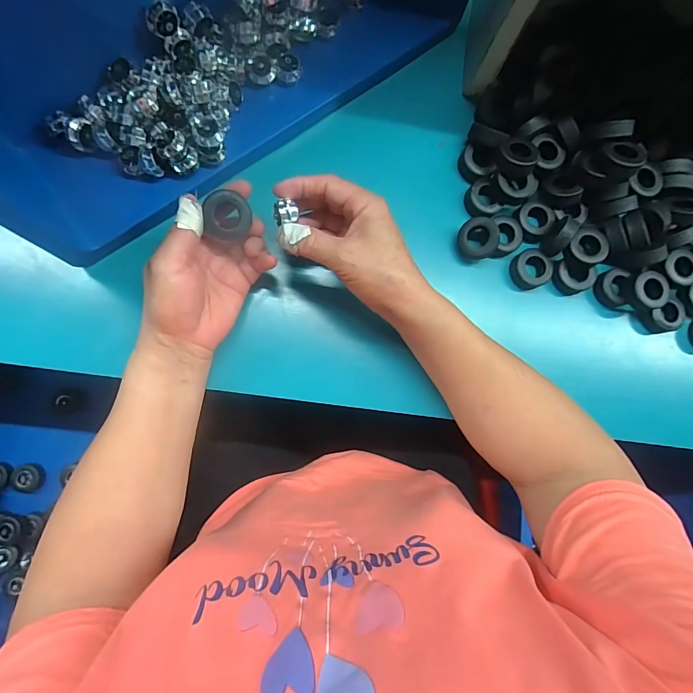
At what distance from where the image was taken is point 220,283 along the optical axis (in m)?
0.32

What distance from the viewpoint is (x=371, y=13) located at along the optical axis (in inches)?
15.21

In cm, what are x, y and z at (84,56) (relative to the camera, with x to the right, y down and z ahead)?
(-21.7, -24.1, 31.7)

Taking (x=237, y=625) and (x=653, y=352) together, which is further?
(x=653, y=352)

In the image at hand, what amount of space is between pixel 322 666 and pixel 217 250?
0.29 metres

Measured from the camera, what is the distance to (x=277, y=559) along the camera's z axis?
0.810 ft

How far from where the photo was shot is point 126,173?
0.32 m

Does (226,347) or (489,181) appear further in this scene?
(489,181)

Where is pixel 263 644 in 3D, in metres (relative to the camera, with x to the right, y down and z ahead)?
(-0.042, 0.152, 0.195)

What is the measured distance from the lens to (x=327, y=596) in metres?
0.22

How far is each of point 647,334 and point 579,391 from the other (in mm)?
99

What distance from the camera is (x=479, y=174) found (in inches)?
14.96

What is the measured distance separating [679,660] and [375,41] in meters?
0.51

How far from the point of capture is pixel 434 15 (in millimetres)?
390

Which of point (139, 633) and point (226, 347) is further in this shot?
point (226, 347)

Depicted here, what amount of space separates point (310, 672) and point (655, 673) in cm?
15.9

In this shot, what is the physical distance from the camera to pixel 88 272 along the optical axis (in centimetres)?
33.6

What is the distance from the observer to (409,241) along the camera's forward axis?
391mm

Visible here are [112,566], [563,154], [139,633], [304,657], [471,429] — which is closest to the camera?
[304,657]

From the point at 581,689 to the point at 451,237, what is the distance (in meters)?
0.34

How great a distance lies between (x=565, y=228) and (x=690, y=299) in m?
0.17

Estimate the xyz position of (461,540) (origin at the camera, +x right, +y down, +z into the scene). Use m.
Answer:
(0.076, 0.129, 0.254)

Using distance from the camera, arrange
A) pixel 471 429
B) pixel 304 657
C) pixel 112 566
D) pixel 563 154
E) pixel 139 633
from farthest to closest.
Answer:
pixel 563 154, pixel 471 429, pixel 112 566, pixel 139 633, pixel 304 657
